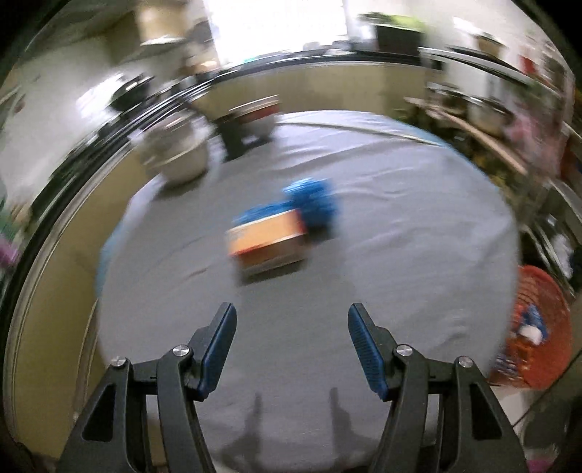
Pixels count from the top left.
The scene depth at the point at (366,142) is 46.1 centimetres.
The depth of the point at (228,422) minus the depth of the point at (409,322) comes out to -3.8 centimetres.
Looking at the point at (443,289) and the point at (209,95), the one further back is the point at (209,95).
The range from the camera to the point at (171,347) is 23.0 centimetres.
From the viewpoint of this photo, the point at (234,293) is 26.9 centimetres away.
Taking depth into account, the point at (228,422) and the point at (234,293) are 15.6 centimetres apart.
